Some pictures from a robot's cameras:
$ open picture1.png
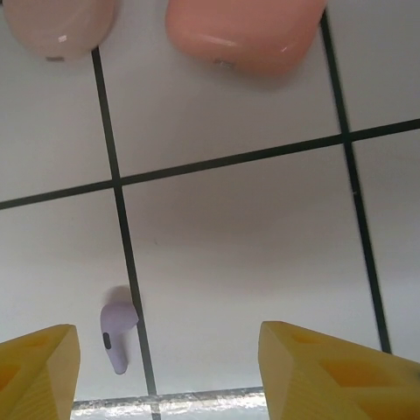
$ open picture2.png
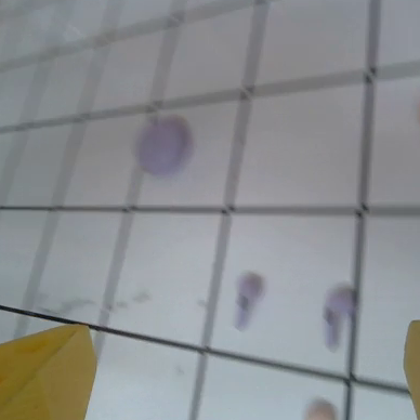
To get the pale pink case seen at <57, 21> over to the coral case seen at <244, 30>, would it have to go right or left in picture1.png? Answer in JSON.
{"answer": "right"}
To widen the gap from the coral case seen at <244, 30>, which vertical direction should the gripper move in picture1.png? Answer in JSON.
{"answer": "down"}
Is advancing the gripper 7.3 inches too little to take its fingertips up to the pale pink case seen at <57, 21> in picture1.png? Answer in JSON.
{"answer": false}
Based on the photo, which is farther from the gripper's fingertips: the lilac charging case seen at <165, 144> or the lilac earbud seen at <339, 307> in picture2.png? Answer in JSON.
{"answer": "lilac charging case"}
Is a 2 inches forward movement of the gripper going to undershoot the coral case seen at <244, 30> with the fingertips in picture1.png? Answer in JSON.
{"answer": true}
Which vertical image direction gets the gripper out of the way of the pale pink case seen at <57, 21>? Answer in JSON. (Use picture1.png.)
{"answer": "down"}
